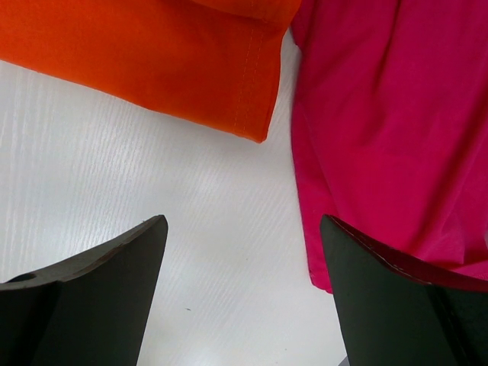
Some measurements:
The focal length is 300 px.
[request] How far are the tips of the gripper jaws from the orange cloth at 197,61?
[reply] 4 inches
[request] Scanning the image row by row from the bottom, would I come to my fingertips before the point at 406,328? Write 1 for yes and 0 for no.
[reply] 0
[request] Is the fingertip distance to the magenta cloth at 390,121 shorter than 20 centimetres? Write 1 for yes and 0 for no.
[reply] 1
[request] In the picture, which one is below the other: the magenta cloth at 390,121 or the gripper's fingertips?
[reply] the gripper's fingertips
